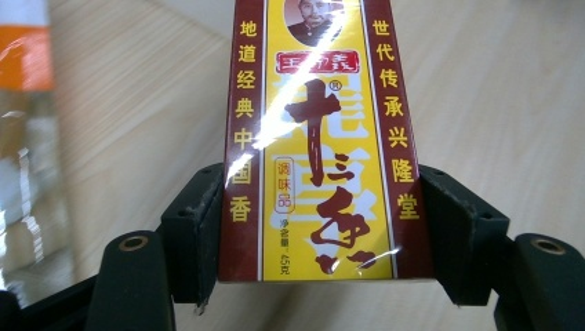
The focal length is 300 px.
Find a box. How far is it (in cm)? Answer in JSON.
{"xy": [323, 222], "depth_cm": 7.6}
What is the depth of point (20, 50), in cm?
14.5
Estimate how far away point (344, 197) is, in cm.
7.8
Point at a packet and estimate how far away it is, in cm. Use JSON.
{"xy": [35, 251], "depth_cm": 12.3}
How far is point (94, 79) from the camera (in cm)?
17.5
